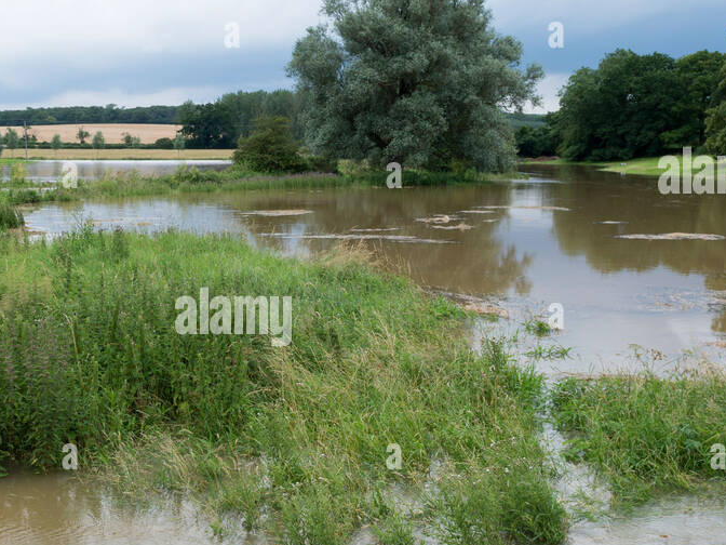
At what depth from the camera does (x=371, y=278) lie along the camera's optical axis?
13.2 m

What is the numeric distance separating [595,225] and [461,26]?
21.7m

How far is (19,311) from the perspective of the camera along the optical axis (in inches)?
327

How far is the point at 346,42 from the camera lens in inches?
1787

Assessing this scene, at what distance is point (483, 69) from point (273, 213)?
17.7 meters

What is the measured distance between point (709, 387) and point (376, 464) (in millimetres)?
3478

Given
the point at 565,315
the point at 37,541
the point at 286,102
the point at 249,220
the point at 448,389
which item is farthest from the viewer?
the point at 286,102

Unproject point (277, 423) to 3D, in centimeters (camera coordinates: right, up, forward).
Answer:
(-79, -139, 730)

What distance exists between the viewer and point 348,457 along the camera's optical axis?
678 cm

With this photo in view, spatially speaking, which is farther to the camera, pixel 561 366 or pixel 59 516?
pixel 561 366

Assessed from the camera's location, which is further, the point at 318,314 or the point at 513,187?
the point at 513,187

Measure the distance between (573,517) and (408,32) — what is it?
40029mm

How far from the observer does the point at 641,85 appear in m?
81.6

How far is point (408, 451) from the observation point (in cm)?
709

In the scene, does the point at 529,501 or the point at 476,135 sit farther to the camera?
the point at 476,135

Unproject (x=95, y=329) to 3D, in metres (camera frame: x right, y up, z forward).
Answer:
(-2.84, -0.59, 8.23)

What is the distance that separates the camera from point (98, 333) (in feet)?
26.9

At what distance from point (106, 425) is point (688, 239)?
1976cm

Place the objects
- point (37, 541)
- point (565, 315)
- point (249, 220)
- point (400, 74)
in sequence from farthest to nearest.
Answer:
1. point (400, 74)
2. point (249, 220)
3. point (565, 315)
4. point (37, 541)

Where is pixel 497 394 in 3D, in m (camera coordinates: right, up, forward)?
(1.34, -1.25, 8.36)

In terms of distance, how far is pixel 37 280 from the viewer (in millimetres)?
9519

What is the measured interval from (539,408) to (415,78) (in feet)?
125

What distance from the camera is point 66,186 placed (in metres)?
37.8
